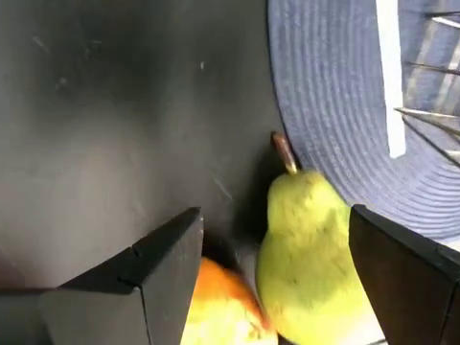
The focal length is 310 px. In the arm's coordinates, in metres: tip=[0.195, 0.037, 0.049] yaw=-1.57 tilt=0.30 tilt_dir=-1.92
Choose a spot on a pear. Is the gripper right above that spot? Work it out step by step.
Pear: at (315, 303)
Where the gripper would land: (240, 156)
Gap right in the image ≈ 0.017 m
Gap up in the image ≈ -0.043 m
Image right, in the arm's axes = (cos(yaw), sin(yaw)) = (cos(-1.57), sin(-1.57)) = (0.001, -1.000)
Image up, in the arm's axes = (-sin(yaw), cos(yaw)) = (1.000, 0.001)
Move = gap right · image right + gap up · image up = 0.017 · (0.001, -1.000) + (-0.043) · (1.000, 0.001) = (-0.043, -0.017) m
Target = tip + move = (0.195, 0.037) + (-0.043, -0.017) = (0.152, 0.020) m
Length of the move = √((-0.043)² + (-0.017)²) = 0.046 m
Lined up (within 0.02 m)? 0.046 ≥ 0.02, so no
